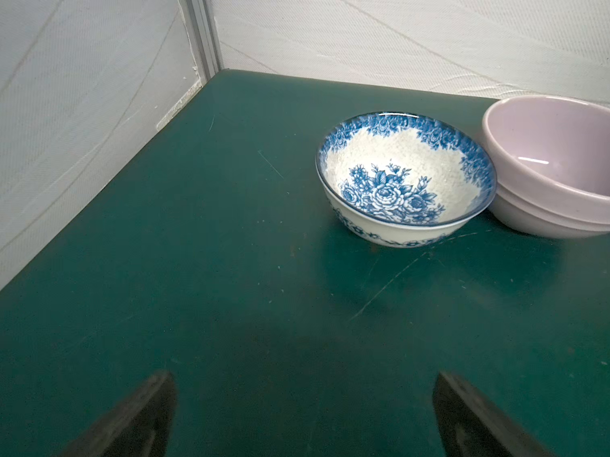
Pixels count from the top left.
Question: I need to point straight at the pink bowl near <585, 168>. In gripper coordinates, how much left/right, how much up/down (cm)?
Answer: right by 22 cm, up by 4 cm

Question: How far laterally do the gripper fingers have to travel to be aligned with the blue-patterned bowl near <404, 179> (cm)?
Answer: right by 8 cm

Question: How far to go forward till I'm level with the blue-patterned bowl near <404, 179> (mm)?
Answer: 165 mm

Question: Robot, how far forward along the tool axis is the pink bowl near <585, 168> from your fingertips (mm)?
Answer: 149 mm

